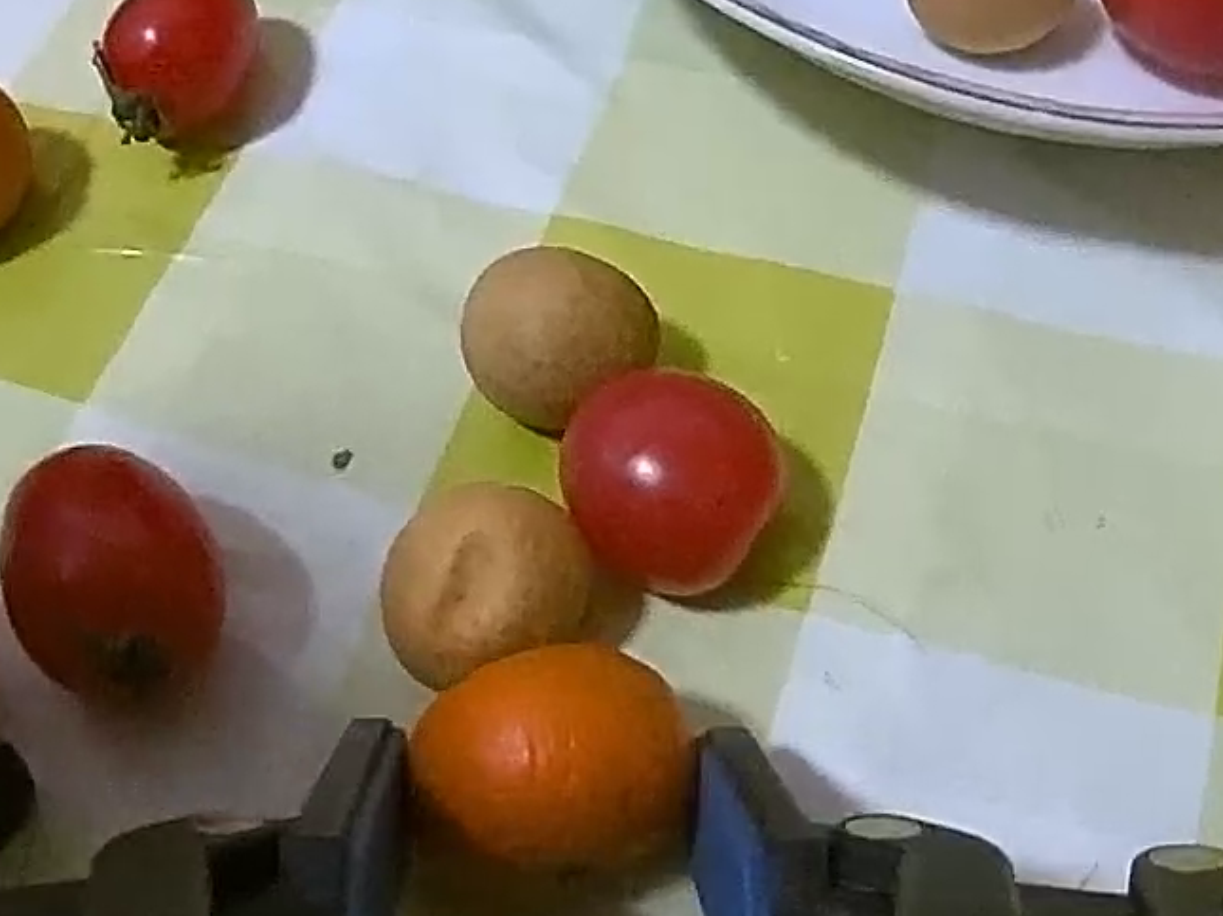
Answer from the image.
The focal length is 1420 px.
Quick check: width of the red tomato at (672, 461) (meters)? 0.028
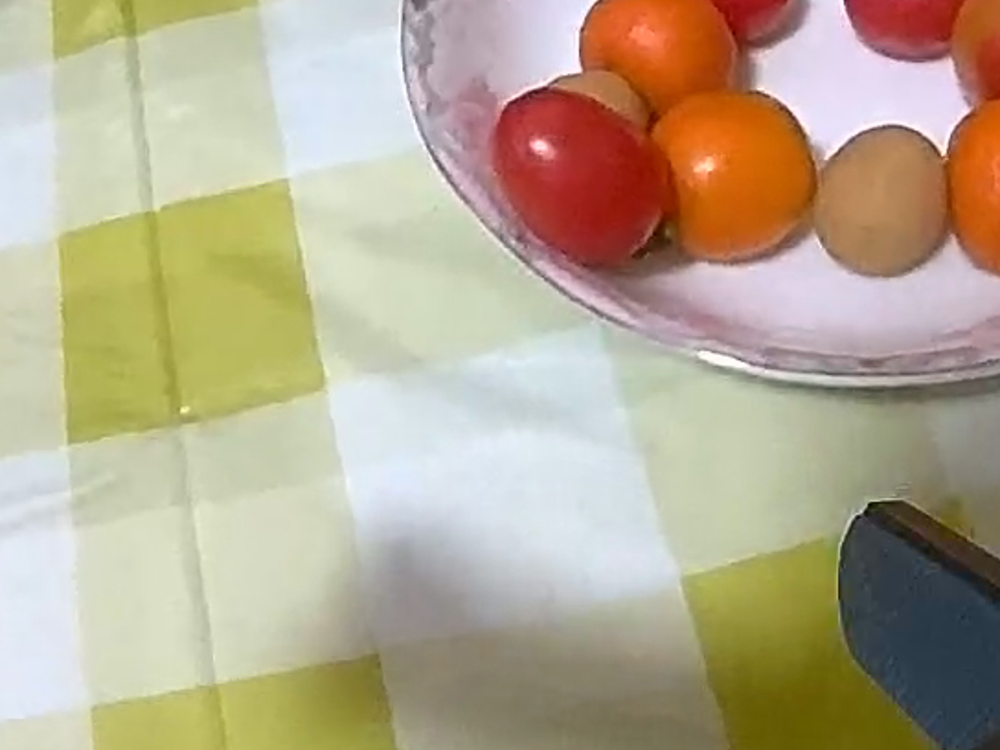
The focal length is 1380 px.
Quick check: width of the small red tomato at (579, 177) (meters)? 0.035
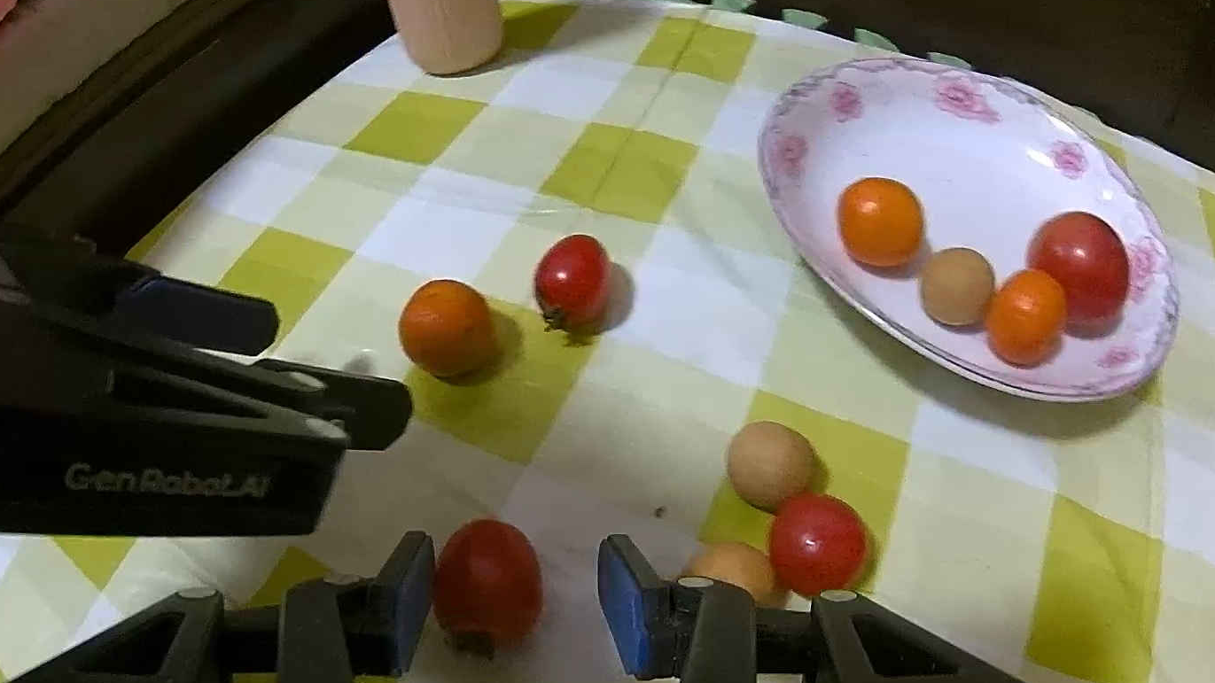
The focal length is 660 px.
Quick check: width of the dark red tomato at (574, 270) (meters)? 0.025
